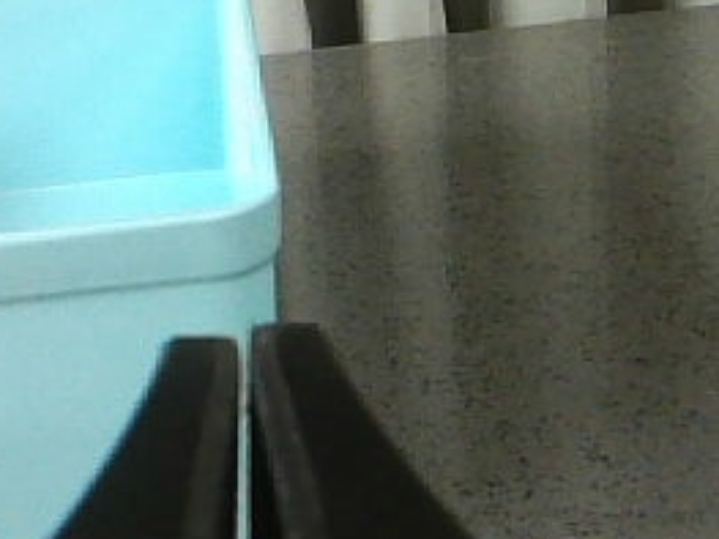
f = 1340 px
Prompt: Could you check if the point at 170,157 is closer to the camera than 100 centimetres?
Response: yes

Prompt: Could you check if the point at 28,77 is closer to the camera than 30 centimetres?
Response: no

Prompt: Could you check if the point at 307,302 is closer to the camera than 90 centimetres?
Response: yes

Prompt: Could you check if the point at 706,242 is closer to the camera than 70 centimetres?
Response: yes

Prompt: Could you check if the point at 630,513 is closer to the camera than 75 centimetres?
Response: yes

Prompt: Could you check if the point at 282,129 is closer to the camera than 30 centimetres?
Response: no

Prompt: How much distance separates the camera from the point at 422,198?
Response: 55.0 centimetres

